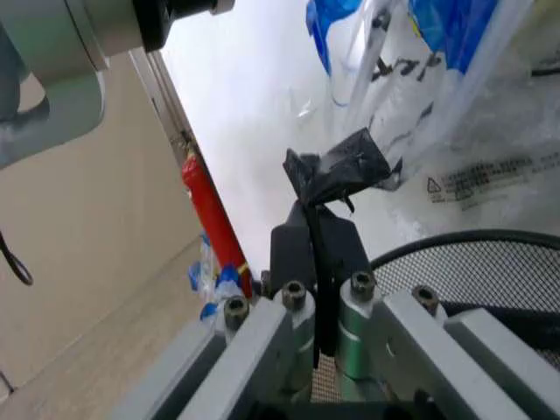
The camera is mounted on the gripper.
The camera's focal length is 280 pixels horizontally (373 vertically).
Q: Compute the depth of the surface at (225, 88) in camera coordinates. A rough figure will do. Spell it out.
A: Seventy centimetres
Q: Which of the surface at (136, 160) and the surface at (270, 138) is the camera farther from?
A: The surface at (136, 160)
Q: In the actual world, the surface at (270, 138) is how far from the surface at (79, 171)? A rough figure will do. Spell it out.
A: One hundred sixty-seven centimetres
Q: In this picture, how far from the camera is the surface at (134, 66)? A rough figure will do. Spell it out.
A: One hundred ninety-seven centimetres
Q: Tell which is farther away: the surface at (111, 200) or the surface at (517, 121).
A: The surface at (111, 200)
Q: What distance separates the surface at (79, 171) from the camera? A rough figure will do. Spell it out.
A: One hundred seventy-eight centimetres
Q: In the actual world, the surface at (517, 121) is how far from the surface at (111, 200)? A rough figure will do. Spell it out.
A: Two hundred nine centimetres
